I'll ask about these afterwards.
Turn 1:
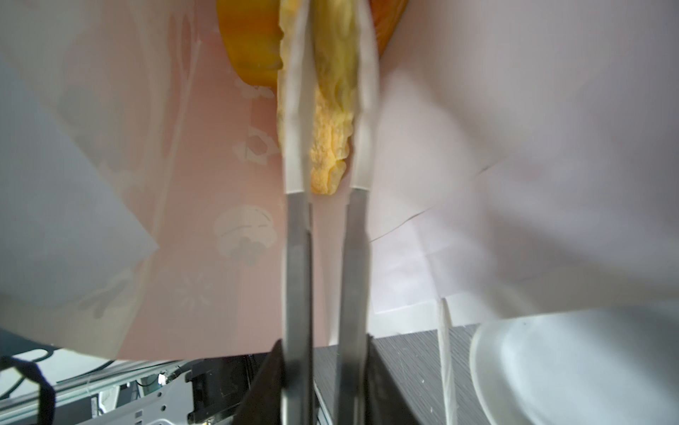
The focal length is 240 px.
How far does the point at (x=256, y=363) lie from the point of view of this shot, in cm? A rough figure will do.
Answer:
approximately 38 cm
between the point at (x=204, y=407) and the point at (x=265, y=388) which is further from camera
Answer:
the point at (x=204, y=407)
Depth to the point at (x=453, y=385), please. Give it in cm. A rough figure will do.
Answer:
approximately 14 cm
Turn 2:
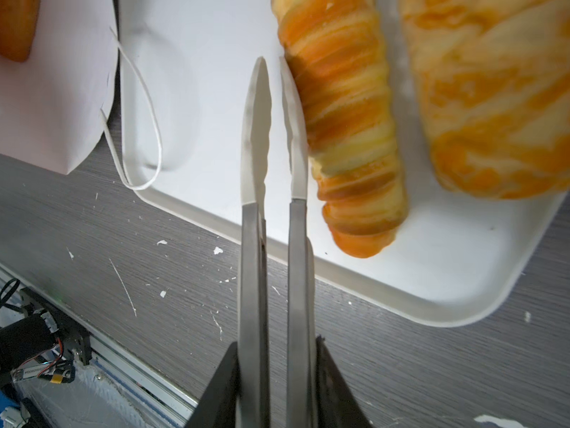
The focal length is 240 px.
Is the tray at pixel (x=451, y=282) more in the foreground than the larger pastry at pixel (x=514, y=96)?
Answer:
no
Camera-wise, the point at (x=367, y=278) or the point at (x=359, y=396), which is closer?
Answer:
the point at (x=367, y=278)
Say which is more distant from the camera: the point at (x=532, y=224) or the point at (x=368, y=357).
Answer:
the point at (x=368, y=357)
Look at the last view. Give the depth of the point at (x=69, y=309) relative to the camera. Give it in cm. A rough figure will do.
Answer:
approximately 38 cm
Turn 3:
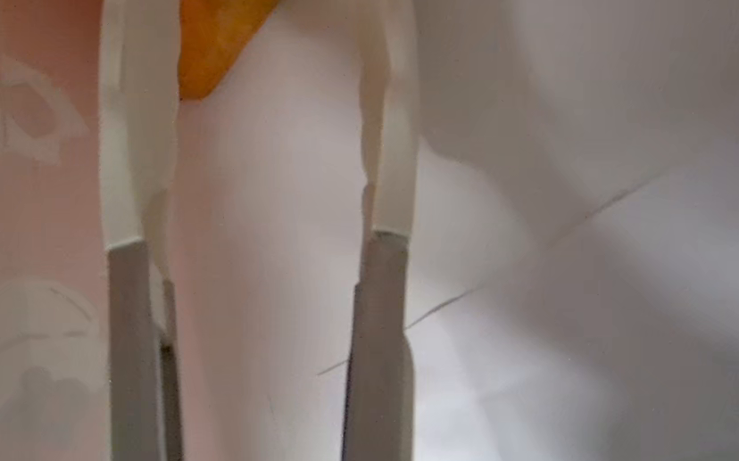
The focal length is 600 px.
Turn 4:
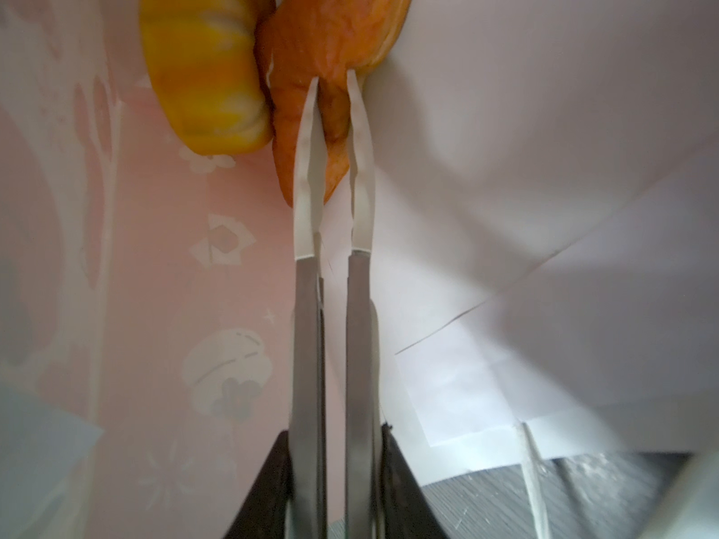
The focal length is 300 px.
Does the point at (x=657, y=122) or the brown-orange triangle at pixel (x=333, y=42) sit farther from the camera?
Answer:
the brown-orange triangle at pixel (x=333, y=42)
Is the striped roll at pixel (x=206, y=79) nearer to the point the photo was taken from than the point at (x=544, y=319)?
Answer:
no
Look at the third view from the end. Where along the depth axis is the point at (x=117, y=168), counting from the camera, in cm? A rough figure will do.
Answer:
approximately 25 cm
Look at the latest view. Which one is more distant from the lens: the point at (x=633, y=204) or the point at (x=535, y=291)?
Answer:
the point at (x=535, y=291)
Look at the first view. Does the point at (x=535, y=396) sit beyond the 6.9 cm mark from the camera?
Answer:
yes
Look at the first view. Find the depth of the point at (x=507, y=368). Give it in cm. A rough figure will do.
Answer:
approximately 11 cm
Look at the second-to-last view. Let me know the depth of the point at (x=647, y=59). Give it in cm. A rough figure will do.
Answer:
approximately 11 cm
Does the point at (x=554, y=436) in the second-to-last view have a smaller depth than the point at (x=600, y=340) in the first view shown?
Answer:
no
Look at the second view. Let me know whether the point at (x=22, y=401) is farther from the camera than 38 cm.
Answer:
yes
